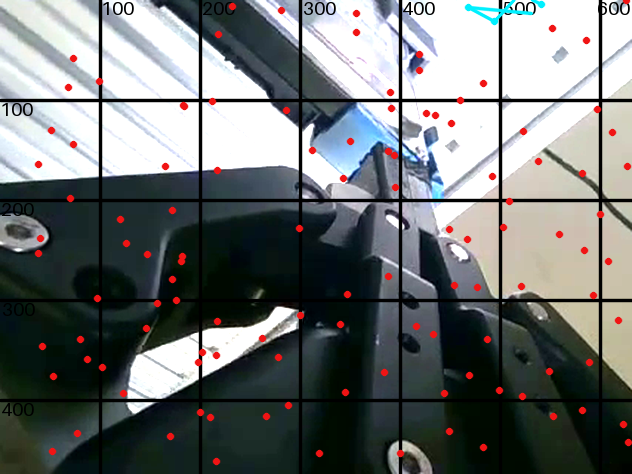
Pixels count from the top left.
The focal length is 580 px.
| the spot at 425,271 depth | 11.4 centimeters. |
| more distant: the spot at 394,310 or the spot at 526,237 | The spot at 526,237. |
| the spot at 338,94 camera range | 17.2 centimeters. |
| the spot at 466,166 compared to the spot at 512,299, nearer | The spot at 512,299. |
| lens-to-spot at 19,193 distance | 7.7 centimeters. |
